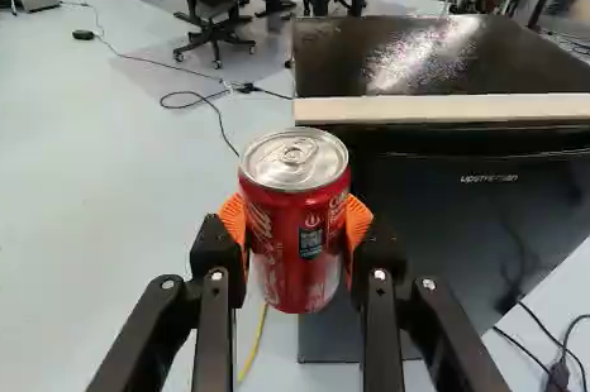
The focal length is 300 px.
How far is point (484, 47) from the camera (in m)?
0.534
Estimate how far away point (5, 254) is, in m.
1.076
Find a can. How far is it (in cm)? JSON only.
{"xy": [294, 170], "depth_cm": 14.9}
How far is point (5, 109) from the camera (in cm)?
182.6
